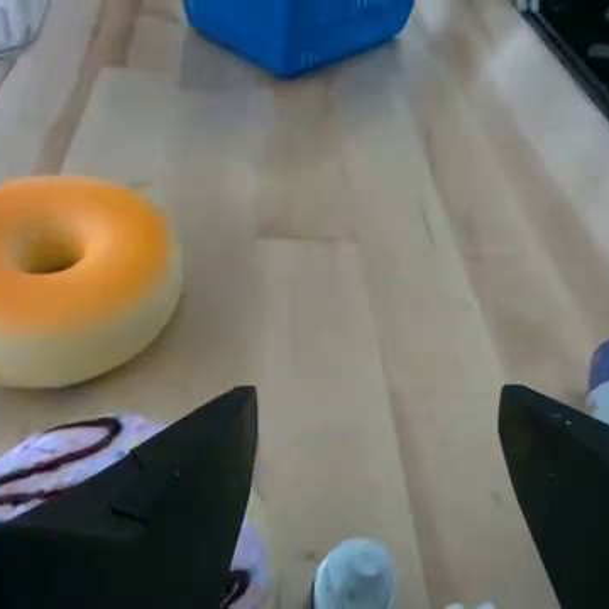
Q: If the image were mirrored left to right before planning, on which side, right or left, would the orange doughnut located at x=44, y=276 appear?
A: right
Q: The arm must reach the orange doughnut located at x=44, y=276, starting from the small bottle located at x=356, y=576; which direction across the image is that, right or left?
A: left
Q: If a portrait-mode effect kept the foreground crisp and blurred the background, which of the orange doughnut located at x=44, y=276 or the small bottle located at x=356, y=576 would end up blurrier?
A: the orange doughnut
